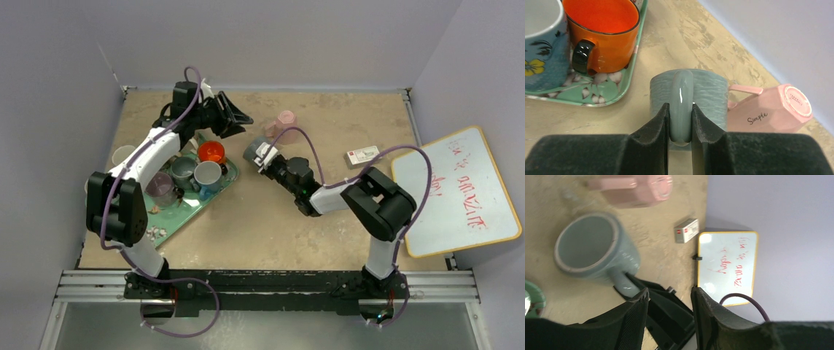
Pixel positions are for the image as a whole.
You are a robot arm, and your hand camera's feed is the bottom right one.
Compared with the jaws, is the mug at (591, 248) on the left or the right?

Left.

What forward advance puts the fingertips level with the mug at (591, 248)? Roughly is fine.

About 8 cm.

